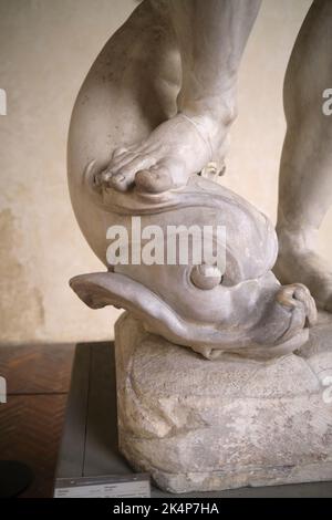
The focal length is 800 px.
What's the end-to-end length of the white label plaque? Estimated 0.6 ft.
